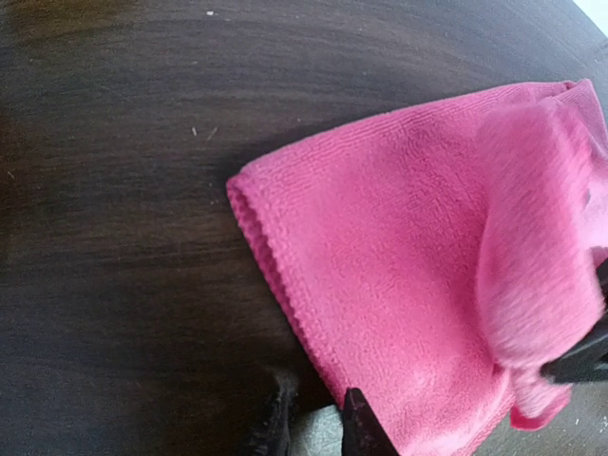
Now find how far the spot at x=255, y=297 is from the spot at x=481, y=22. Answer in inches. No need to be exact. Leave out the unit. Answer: 9
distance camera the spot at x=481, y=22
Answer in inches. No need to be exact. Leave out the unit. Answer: 7
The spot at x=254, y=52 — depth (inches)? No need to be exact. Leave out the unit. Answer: 4
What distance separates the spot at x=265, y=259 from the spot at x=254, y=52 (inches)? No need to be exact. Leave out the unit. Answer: 3
